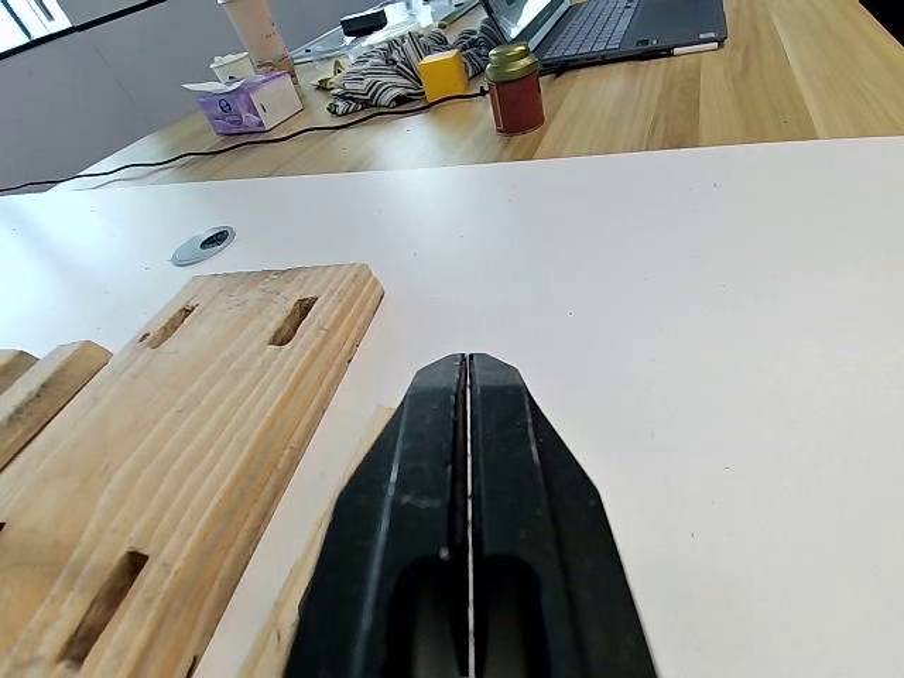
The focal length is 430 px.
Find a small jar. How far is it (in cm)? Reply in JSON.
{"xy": [513, 71], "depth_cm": 39.5}
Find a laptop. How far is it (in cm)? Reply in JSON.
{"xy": [595, 31], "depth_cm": 55.3}
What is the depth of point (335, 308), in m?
0.228
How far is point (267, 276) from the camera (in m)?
0.266
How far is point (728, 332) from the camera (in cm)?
18.6
